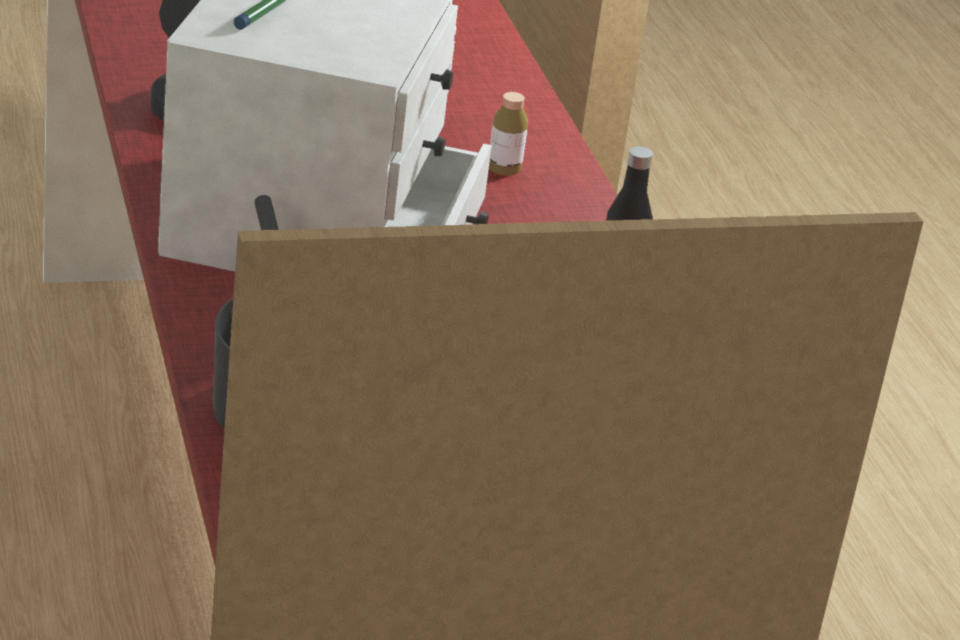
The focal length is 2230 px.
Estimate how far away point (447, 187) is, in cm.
313.4
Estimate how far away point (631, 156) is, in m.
2.83
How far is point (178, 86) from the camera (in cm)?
279.9
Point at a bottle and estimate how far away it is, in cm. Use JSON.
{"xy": [508, 136], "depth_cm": 320.0}
